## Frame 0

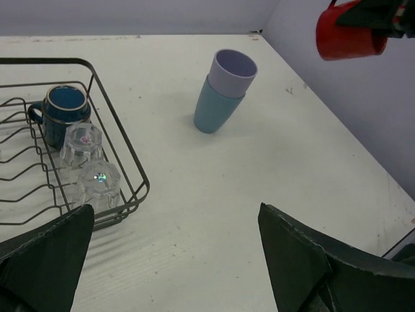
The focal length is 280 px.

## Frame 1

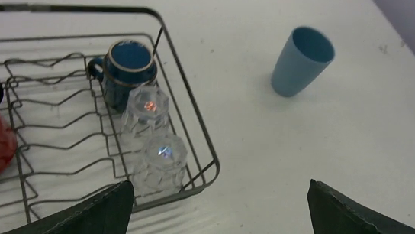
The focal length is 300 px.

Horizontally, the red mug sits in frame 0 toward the right.
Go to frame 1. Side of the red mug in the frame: left.
